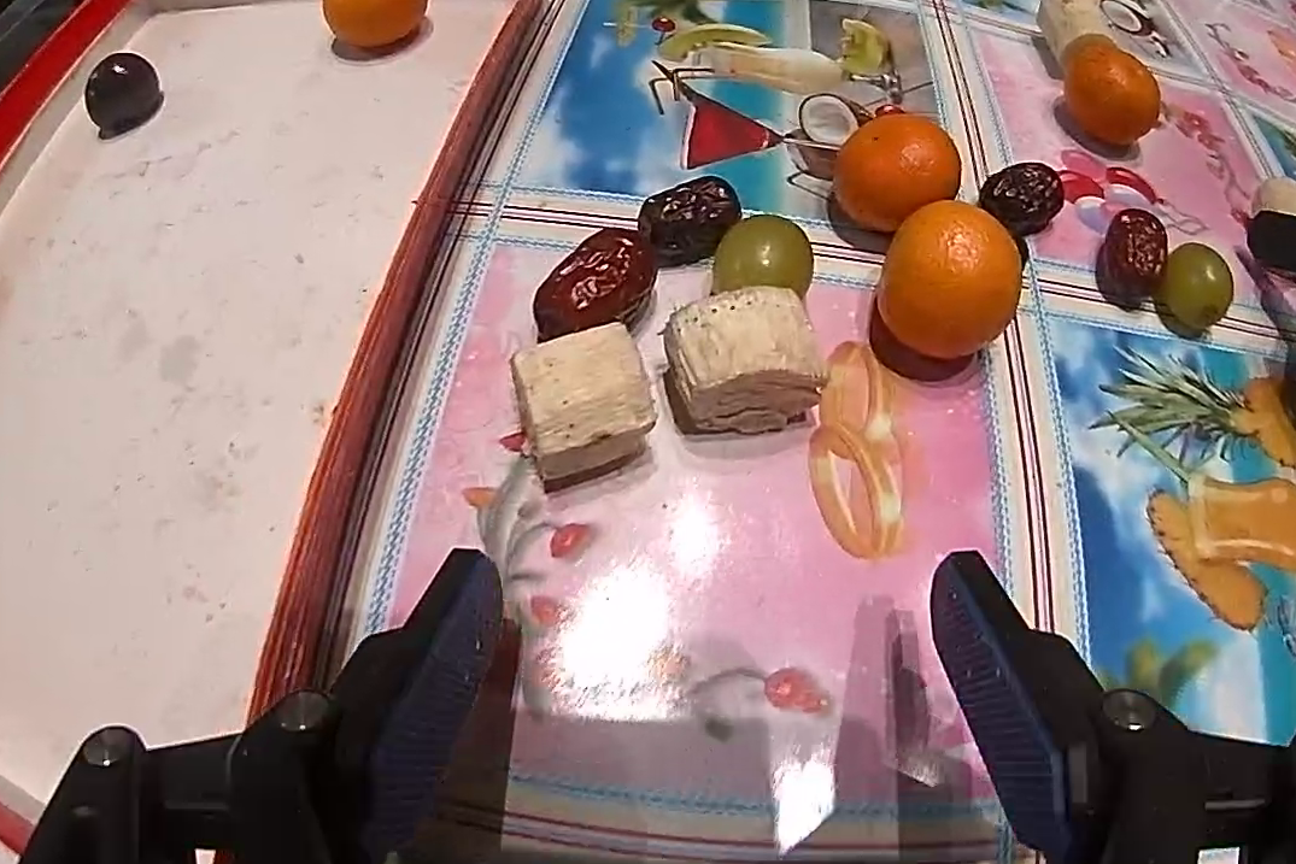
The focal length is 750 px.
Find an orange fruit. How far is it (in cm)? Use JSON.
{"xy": [949, 286], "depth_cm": 15.4}
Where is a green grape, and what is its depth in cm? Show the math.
Position in the image: (761, 248)
Endpoints: (716, 251), (813, 257)
Span in the image = √((813 − 716)² + (257 − 251)²) = 97 px
Physical span ≈ 2.2 cm
Distance = focal length × physical span ÷ span in the image = 750 × 2.2 ÷ 97 = 17.0 cm
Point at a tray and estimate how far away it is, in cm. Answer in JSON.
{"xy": [92, 439], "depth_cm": 13.9}
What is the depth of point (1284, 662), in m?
0.139
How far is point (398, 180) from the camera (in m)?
0.191
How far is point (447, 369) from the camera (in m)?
0.164
